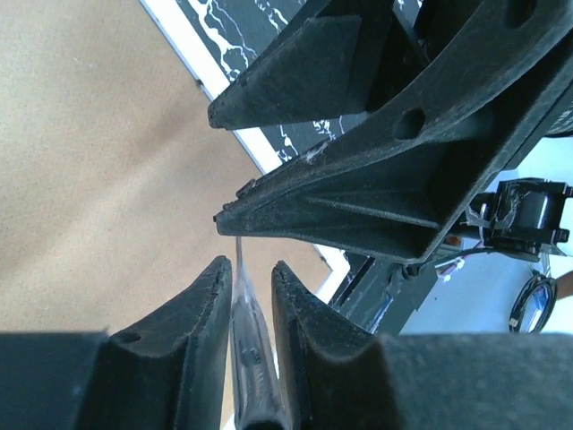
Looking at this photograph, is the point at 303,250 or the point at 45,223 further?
the point at 303,250

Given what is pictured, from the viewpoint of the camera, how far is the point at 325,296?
0.365 meters

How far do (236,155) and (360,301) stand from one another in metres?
0.250

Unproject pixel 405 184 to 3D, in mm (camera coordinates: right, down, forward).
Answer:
(41, -11, 138)

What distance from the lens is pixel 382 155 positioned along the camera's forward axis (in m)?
0.111

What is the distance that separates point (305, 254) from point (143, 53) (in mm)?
206

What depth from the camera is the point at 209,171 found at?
272mm

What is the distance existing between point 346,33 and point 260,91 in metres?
0.043

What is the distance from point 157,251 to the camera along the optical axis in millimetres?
252

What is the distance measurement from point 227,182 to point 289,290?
188 millimetres

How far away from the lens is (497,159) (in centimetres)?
10.8

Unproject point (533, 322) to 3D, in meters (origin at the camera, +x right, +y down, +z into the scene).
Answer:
(0.519, 0.228, 0.849)

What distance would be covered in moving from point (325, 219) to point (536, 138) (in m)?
0.070

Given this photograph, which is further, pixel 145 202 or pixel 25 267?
pixel 145 202

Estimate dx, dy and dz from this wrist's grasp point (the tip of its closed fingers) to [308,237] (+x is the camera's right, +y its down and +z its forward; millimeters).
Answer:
(22, -10, 2)

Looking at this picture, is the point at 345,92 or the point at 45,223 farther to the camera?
the point at 45,223

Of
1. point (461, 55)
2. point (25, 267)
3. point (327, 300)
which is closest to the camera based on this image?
point (461, 55)

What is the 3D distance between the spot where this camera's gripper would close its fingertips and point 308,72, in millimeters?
87

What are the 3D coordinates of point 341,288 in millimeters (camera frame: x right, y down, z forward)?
(58, 80, 422)

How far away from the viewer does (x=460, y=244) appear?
53.0 cm

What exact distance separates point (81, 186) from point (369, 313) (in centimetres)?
35.8

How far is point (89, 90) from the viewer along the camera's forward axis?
21.3 centimetres

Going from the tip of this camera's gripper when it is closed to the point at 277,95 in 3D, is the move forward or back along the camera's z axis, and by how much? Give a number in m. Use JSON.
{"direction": "forward", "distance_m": 0.027}

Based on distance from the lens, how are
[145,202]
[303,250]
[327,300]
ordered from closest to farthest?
[145,202], [303,250], [327,300]

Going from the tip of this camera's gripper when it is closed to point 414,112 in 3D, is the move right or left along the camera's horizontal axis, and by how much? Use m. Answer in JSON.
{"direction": "right", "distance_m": 0.048}

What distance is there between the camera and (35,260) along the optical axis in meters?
0.203

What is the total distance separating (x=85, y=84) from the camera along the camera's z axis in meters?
0.211
